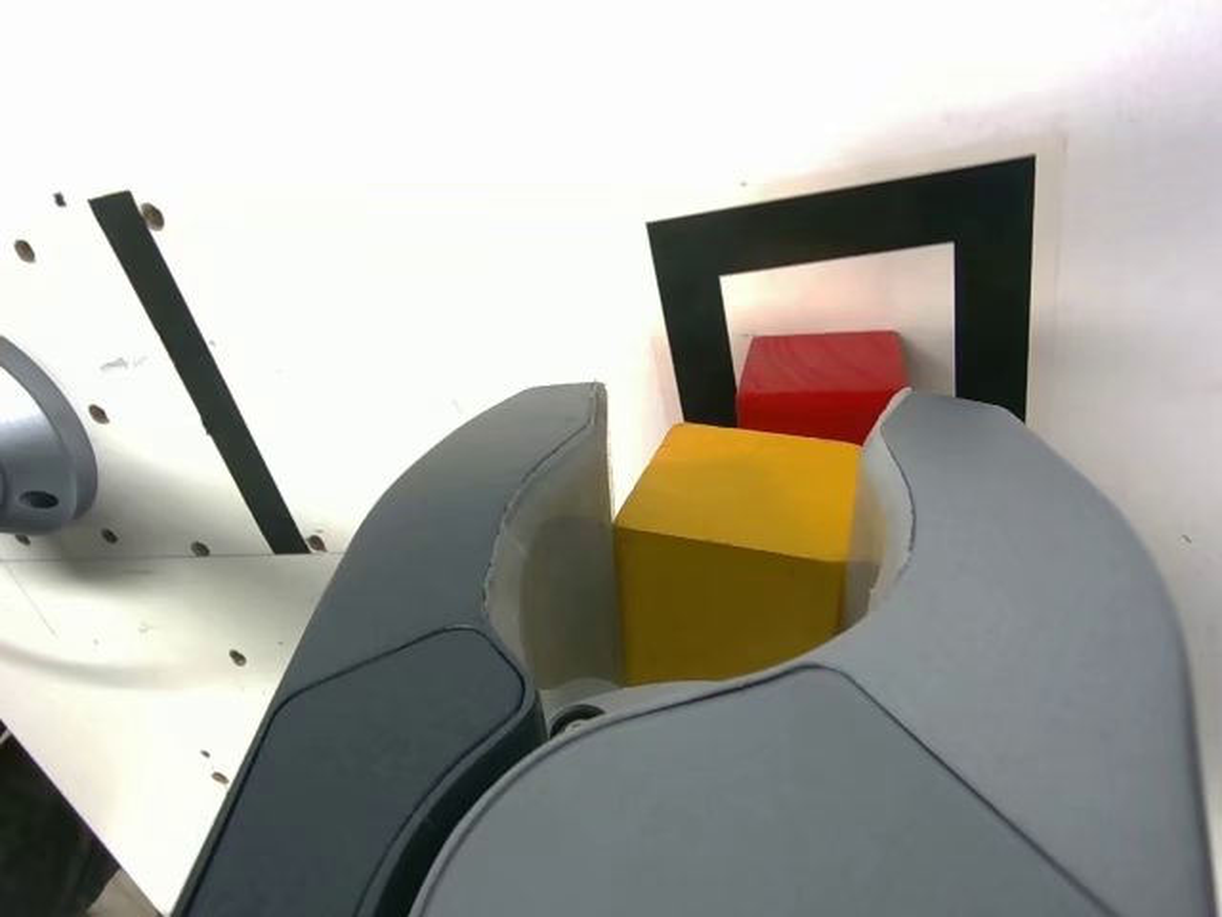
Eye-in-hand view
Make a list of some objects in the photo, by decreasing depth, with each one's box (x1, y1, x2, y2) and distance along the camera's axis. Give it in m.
1. gray metal cylinder: [0, 338, 97, 535], 0.308 m
2. red cube: [737, 331, 907, 443], 0.182 m

